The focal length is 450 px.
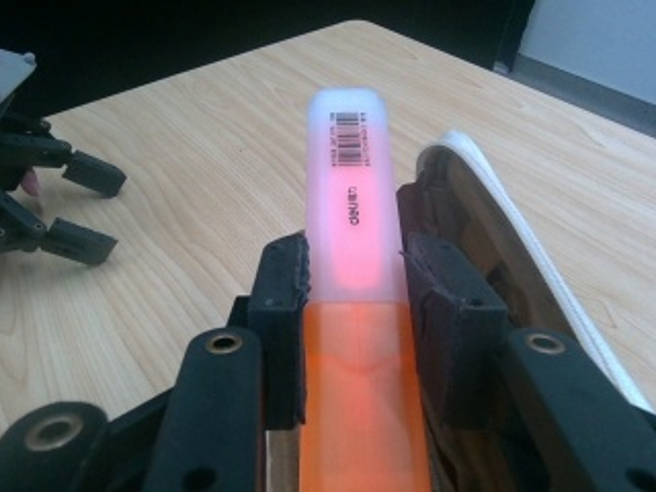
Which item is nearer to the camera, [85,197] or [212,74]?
[85,197]

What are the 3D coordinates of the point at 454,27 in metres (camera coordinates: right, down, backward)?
(0.356, -0.618, -1.262)

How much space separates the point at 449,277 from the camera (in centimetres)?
8.3

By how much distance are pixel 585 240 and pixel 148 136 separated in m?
0.377

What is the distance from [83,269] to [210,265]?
8.8cm

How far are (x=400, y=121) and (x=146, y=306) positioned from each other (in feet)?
0.925

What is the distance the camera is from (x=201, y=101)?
461 mm

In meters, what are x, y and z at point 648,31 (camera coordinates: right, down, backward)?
(1.012, -0.677, -1.416)

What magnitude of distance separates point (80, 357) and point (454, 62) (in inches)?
18.77

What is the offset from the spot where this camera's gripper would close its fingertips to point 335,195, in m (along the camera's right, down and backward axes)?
(-0.005, -0.020, -0.008)

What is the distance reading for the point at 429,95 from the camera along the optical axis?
0.460 metres

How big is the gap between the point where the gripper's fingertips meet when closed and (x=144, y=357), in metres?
0.186

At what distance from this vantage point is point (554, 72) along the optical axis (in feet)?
5.585

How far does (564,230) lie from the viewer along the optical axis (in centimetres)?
31.6

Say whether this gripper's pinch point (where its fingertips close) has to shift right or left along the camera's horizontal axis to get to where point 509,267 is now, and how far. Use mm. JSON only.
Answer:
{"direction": "right", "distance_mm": 54}

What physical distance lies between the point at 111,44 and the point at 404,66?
1.451 ft

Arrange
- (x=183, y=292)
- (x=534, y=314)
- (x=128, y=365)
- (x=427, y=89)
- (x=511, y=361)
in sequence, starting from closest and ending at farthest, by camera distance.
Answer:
(x=511, y=361)
(x=534, y=314)
(x=128, y=365)
(x=183, y=292)
(x=427, y=89)

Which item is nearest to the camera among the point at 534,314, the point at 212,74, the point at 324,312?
the point at 324,312

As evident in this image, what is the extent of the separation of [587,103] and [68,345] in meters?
1.788

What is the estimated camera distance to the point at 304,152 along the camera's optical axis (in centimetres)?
39.1

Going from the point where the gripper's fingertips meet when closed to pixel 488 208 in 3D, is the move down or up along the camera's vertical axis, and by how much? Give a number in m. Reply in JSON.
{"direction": "up", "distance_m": 0.020}

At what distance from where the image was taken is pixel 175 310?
0.274 meters

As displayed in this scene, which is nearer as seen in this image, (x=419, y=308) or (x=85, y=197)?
(x=419, y=308)

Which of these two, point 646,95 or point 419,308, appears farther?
point 646,95

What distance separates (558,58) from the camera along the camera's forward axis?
167.6 centimetres

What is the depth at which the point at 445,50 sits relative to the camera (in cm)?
130.9

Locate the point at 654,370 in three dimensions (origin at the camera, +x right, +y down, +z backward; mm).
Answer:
(175, 66, -240)
